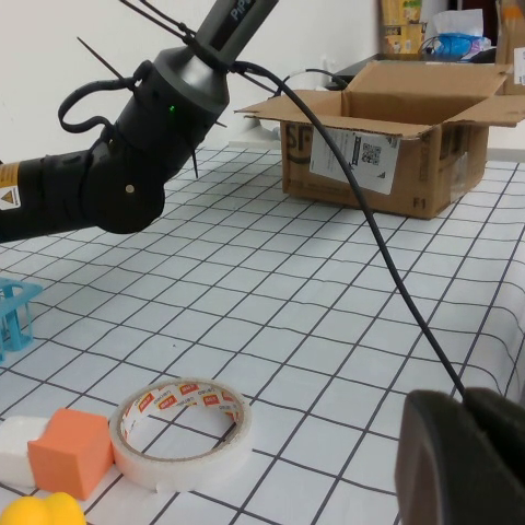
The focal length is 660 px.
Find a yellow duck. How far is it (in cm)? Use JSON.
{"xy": [59, 509], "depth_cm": 34.3}
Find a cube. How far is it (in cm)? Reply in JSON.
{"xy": [71, 456], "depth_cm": 37.6}
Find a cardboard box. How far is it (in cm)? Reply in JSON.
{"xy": [405, 166], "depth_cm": 73.4}
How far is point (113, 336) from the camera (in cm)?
56.9
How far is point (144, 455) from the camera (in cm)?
39.3
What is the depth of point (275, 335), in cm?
54.4
